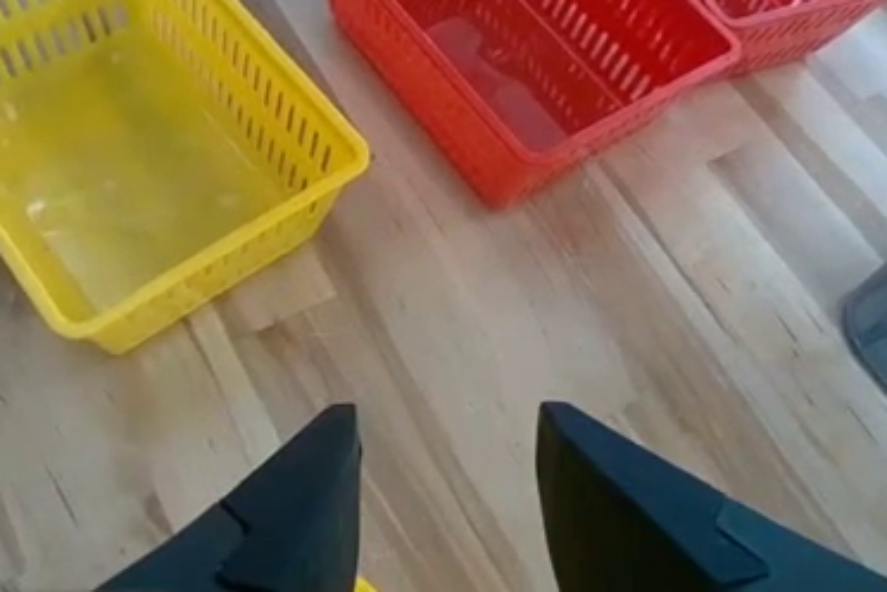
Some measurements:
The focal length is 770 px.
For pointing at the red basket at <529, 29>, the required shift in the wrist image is up.
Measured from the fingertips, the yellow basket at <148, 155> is twenty-four centimetres away.
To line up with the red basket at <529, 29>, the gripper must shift right.
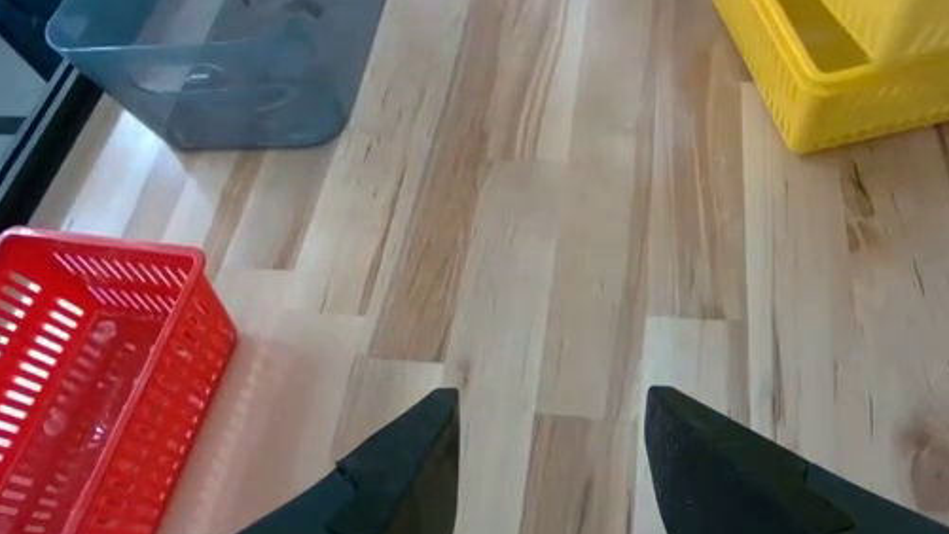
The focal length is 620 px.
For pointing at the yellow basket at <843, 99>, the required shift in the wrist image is up.
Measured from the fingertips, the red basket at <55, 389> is thirty-one centimetres away.
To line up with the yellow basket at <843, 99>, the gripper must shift right.
